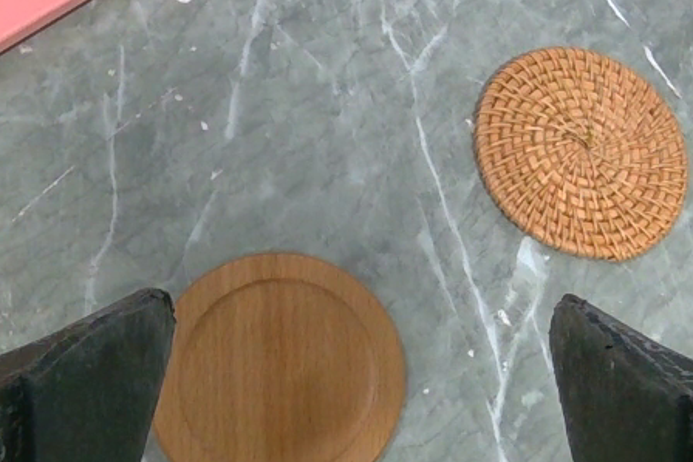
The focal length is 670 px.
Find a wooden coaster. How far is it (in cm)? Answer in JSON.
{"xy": [283, 382], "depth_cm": 23.6}
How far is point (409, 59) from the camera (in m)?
0.290
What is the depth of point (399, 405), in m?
0.242
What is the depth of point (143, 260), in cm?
24.4
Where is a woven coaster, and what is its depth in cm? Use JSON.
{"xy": [580, 138], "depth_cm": 28.8}
